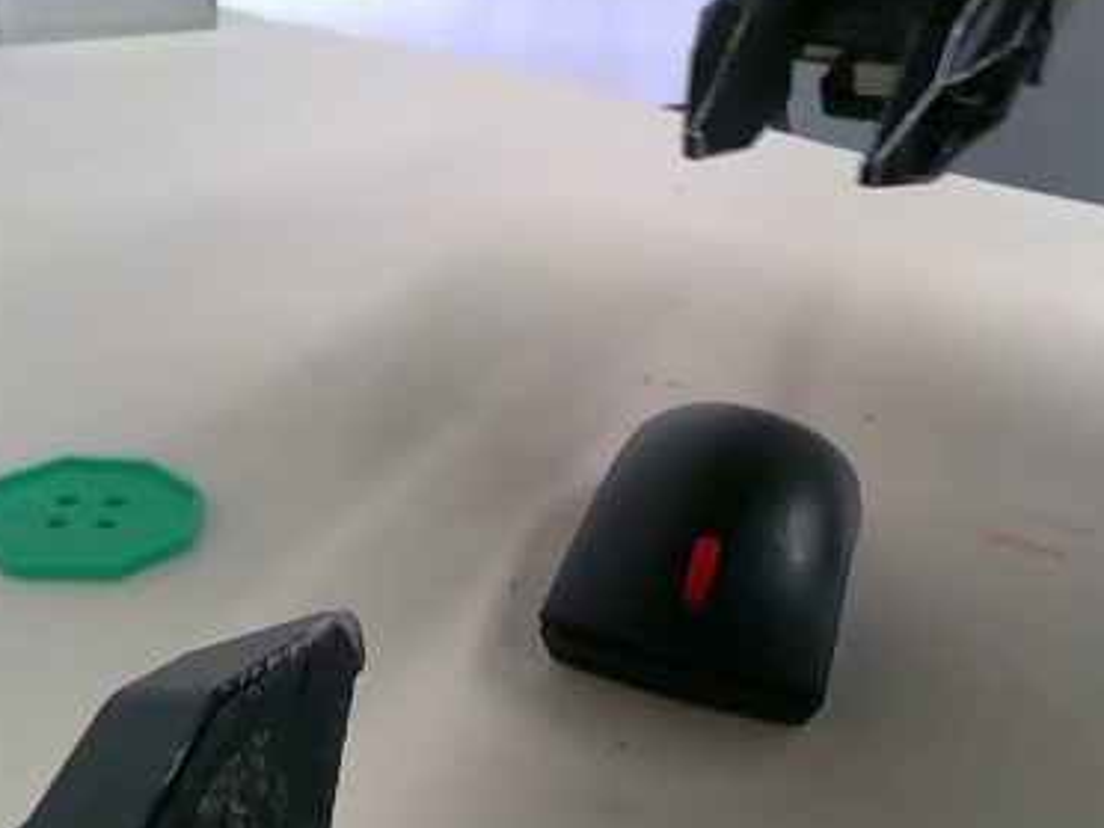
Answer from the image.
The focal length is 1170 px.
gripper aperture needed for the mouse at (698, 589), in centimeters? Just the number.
6.0
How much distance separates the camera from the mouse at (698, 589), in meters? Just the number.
0.238
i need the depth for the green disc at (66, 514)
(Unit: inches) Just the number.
10.1
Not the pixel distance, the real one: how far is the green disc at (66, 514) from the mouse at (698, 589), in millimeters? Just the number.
142
